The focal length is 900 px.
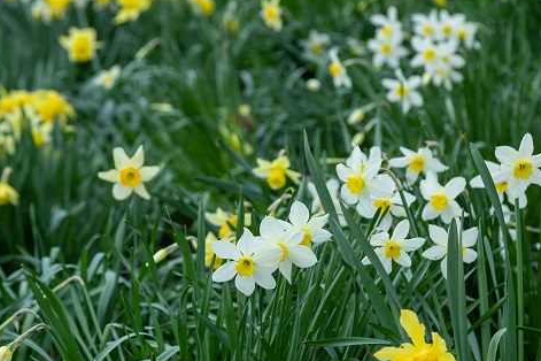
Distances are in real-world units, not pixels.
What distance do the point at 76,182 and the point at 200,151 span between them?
22.9 inches

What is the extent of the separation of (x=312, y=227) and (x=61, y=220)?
1.58 meters

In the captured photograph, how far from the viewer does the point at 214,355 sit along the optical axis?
1963 mm

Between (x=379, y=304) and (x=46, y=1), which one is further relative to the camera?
(x=46, y=1)

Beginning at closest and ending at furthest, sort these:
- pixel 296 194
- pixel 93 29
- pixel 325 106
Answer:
pixel 296 194 → pixel 325 106 → pixel 93 29

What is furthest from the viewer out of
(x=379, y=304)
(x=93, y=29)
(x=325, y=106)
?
(x=93, y=29)

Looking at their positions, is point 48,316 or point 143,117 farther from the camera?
point 143,117

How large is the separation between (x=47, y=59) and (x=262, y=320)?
333 centimetres

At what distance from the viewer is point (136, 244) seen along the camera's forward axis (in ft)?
7.84

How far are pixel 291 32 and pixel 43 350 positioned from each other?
275cm

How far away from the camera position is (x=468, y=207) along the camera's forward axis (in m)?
2.20

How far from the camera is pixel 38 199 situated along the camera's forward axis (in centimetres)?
325

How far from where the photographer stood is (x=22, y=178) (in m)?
3.27

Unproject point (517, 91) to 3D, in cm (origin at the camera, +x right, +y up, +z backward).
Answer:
(90, 32, -331)

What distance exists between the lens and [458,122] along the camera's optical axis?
3.11m

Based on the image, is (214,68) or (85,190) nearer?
(85,190)

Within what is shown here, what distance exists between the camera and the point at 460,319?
168 centimetres

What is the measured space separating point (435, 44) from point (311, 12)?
3.77ft

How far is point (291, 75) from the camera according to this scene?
4.11 m

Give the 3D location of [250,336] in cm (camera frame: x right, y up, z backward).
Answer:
(-4, -31, -177)

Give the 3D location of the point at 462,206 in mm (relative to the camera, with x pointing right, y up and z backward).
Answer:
(474, -64, -2247)

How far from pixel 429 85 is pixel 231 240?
1.49 metres

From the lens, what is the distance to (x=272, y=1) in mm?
4312
